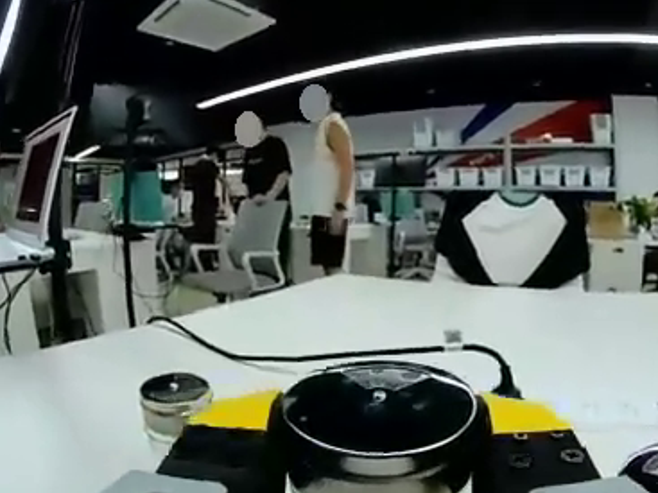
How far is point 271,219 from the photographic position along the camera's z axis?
2.433 m

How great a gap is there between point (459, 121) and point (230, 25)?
3357 millimetres

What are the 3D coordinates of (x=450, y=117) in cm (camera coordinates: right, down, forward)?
(167.4, -180.6, 487.2)

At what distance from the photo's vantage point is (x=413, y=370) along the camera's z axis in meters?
0.115

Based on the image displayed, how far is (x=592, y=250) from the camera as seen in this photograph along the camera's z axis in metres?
2.103

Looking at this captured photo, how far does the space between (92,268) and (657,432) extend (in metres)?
2.118

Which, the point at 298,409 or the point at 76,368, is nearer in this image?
the point at 298,409

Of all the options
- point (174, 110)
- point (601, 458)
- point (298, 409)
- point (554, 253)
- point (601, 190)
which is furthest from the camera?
point (601, 190)

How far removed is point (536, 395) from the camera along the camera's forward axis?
32.9 centimetres

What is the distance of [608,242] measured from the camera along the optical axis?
202.0 centimetres

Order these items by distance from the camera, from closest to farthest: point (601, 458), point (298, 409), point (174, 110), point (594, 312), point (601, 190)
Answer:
point (298, 409) → point (601, 458) → point (594, 312) → point (174, 110) → point (601, 190)

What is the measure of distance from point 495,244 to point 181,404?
1050mm

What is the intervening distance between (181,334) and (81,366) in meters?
0.186

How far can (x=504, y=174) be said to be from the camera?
4.434 meters

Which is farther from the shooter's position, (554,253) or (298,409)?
(554,253)

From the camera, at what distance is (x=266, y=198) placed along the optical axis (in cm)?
248.0

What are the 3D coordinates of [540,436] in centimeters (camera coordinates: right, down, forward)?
(4.8, 4.7, 7.2)

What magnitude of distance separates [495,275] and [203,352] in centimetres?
85.4

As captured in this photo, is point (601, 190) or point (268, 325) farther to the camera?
point (601, 190)

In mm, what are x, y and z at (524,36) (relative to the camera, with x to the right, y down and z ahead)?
(1729, -1915, 2721)

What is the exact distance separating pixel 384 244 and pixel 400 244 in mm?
186

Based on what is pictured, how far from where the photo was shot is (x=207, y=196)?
4.155 metres

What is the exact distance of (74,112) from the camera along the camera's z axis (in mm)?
521
